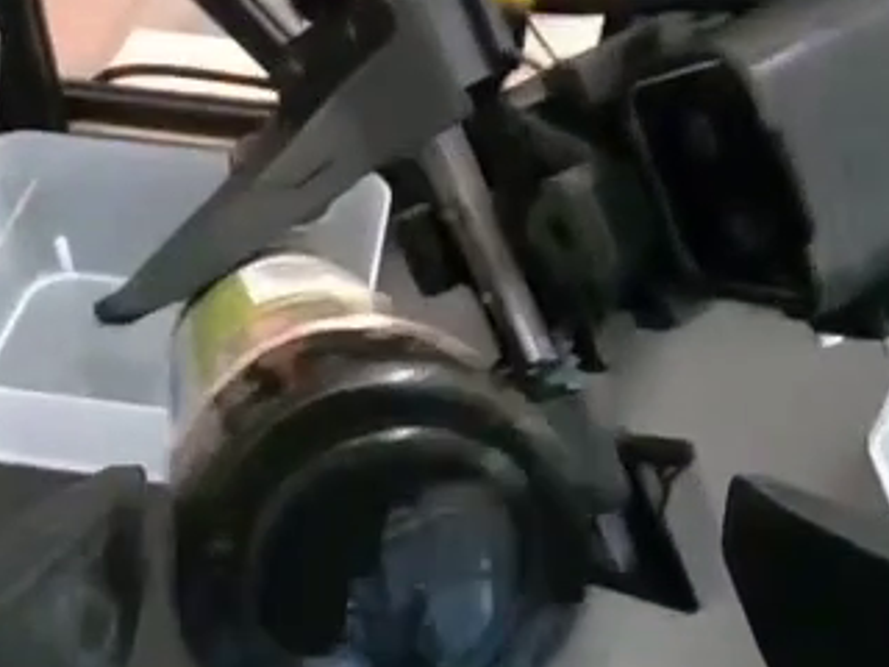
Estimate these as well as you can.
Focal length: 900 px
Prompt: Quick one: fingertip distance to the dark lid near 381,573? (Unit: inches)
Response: 0.7 in

